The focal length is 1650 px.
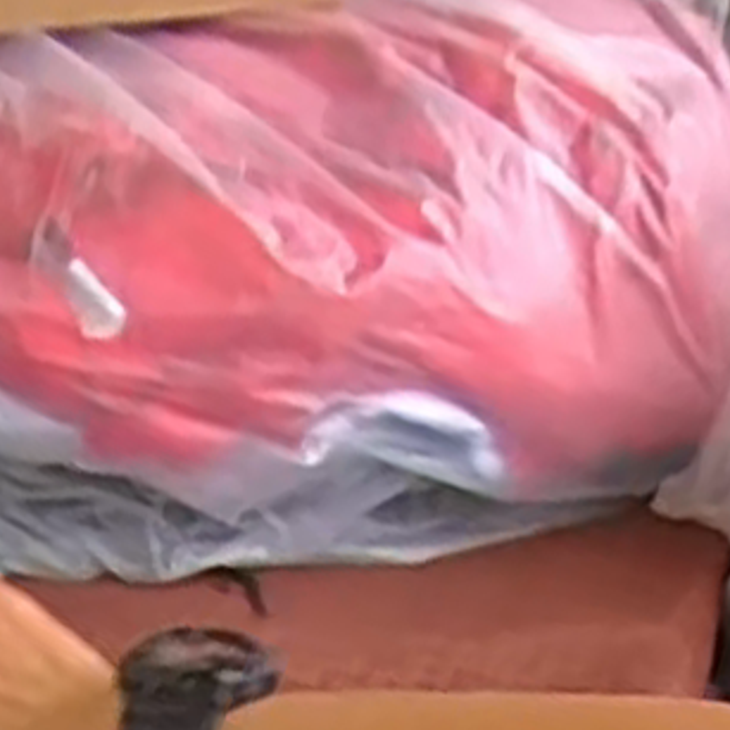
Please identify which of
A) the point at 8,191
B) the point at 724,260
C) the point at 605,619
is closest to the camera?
the point at 8,191

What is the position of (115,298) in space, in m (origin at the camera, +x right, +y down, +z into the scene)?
(-0.105, -0.028, 0.695)

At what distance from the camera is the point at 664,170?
2.730 ft

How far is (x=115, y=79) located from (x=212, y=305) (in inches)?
4.80

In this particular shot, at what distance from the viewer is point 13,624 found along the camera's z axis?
0.549m

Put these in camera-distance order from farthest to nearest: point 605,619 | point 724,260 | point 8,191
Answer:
point 724,260 > point 605,619 > point 8,191

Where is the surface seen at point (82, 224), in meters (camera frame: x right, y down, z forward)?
(-0.120, -0.060, 0.700)

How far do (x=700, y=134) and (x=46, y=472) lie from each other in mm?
375

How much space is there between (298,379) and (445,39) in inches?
8.08

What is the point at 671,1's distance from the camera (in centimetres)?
98.8

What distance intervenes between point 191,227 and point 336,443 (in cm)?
11.9

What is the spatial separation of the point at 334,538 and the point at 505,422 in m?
0.099

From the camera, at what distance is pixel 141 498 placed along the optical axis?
77.7 centimetres

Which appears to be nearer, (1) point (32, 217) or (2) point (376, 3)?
(1) point (32, 217)

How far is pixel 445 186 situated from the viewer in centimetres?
76.5

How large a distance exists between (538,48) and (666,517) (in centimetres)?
25.4

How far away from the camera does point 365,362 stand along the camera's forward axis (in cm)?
73.6

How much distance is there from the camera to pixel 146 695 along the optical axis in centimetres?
48.5

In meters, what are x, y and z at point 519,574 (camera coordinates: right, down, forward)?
(0.076, 0.104, 0.821)

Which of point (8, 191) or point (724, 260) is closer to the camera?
point (8, 191)

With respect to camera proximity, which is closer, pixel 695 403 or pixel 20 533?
pixel 20 533

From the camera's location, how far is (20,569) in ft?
2.546

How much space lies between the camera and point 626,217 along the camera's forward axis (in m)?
0.824
